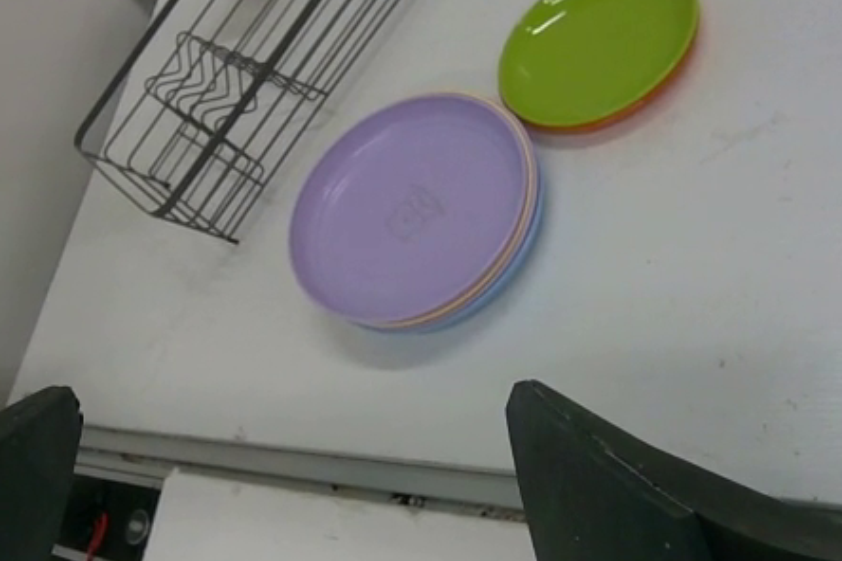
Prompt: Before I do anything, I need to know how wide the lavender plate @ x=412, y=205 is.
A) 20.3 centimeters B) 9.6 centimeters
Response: A

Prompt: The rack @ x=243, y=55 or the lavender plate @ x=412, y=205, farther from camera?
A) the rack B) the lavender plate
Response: A

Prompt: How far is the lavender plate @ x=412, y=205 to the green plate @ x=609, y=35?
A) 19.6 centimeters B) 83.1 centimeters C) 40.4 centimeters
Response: A

